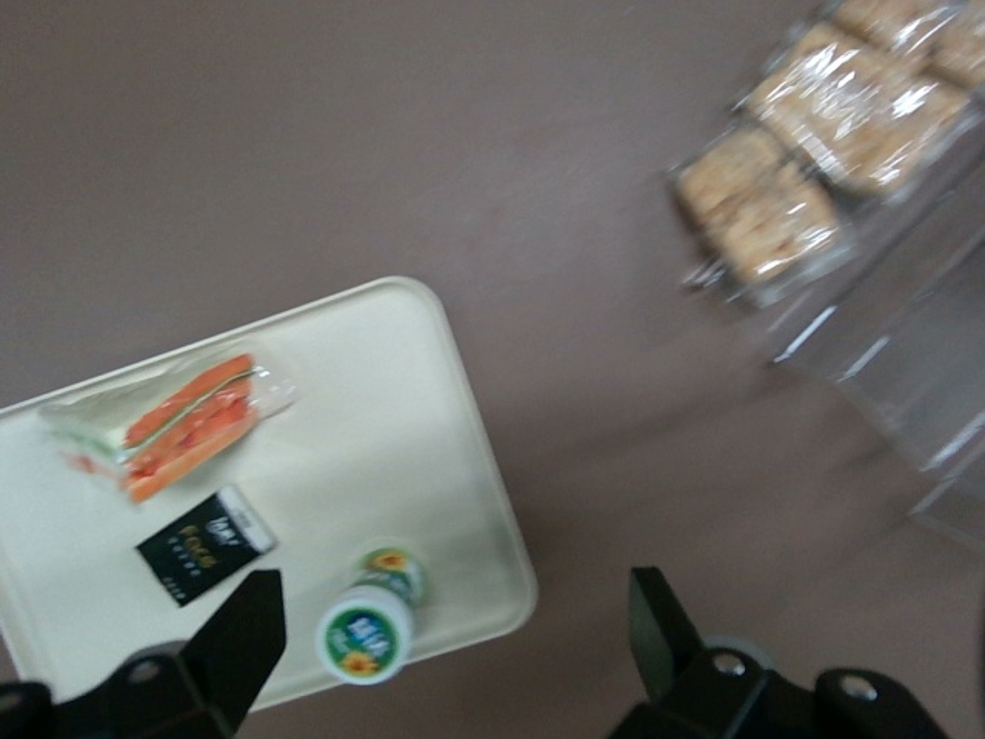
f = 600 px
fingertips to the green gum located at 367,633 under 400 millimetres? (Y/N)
Y
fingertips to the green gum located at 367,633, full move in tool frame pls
left by 70 millimetres, down by 127 millimetres, forward by 180 millimetres
